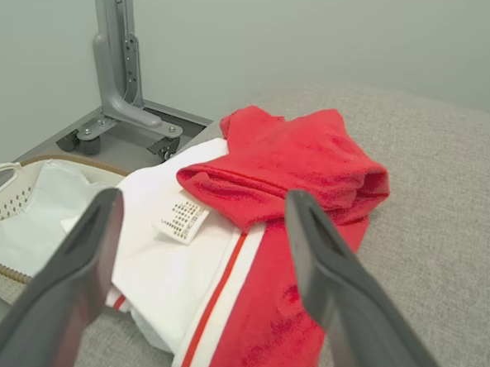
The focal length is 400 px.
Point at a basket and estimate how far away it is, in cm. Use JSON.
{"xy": [2, 203], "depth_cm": 66.2}
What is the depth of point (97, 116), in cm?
95.9
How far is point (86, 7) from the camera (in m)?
0.82
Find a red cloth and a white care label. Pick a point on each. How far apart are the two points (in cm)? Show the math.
Red cloth: at (300, 154), depth ~ 23.3 cm
White care label: at (182, 212), depth ~ 22.2 cm
Gap across the image ~ 7.5 cm
Depth gap = 23.3 - 22.2 = 1.1 cm
Straight-line distance = sqrt(gap across the image**2 + depth gap**2) = sqrt(7.5**2 + 1.1**2) = 7.6 cm
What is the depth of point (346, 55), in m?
0.71
